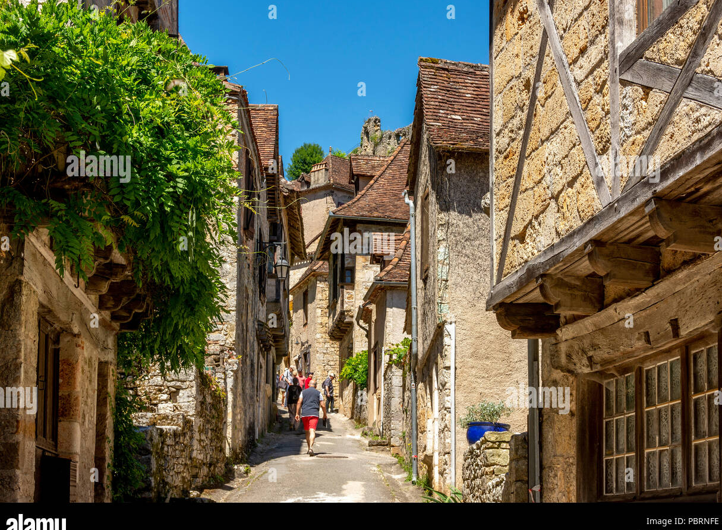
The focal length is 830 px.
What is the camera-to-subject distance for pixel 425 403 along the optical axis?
13464 mm

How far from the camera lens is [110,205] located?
4982mm

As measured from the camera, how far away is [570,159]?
5.37m

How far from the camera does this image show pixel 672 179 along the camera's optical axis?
384 centimetres

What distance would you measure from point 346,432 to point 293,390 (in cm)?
233

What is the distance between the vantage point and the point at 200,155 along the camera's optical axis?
5.18 m

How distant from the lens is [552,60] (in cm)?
576

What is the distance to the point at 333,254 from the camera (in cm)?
2894

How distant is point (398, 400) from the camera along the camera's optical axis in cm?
1751

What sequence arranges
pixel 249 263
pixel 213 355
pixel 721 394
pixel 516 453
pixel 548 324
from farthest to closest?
pixel 249 263, pixel 213 355, pixel 516 453, pixel 548 324, pixel 721 394

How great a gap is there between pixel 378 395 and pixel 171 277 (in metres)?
14.5

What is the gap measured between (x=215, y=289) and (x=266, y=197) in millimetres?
14311

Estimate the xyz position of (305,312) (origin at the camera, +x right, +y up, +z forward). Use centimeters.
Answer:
(-278, -236, 4102)

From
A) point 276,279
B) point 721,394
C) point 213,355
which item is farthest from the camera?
point 276,279

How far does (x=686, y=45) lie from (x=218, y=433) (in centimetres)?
1072

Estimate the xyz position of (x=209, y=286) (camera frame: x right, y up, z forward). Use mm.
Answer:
(-1290, -182, 7032)

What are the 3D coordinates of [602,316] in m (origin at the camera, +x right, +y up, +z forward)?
(1.66, -0.36, 5.67)

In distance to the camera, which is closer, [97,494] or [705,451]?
[705,451]

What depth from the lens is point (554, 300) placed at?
5508mm

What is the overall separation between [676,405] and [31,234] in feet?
13.5

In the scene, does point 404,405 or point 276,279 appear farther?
point 276,279

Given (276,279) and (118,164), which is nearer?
(118,164)

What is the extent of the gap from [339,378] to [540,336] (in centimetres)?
2469
